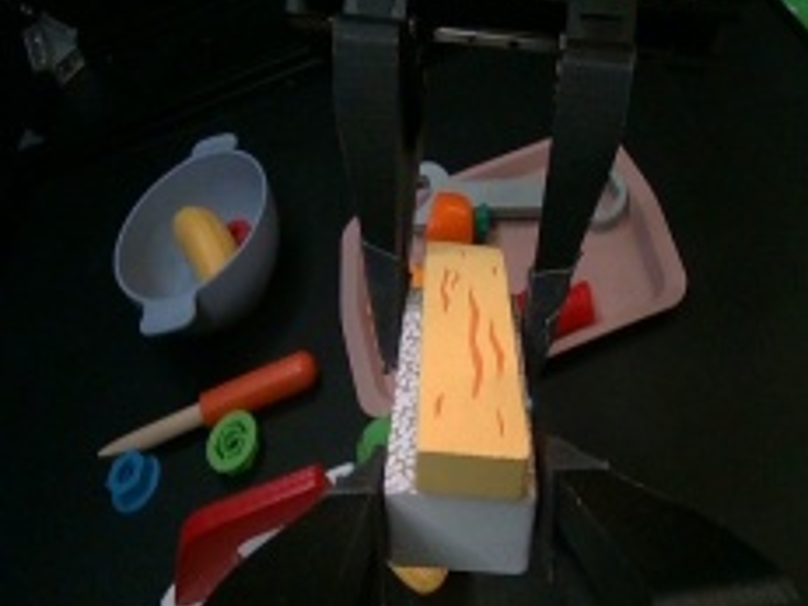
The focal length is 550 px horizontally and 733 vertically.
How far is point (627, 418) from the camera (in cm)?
33.8
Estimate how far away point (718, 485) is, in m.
0.31
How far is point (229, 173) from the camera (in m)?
0.47
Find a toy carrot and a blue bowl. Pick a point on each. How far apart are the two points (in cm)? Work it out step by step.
Toy carrot: pixel (218, 404), depth ~ 38.3 cm
Blue bowl: pixel (145, 250), depth ~ 44.7 cm
Difference in the image plane ~ 12.8 cm
Depth difference = 44.7 - 38.3 = 6.4 cm
Straight-line distance = sqrt(difference in the image plane**2 + depth difference**2) = sqrt(12.8**2 + 6.4**2) = 14.3 cm
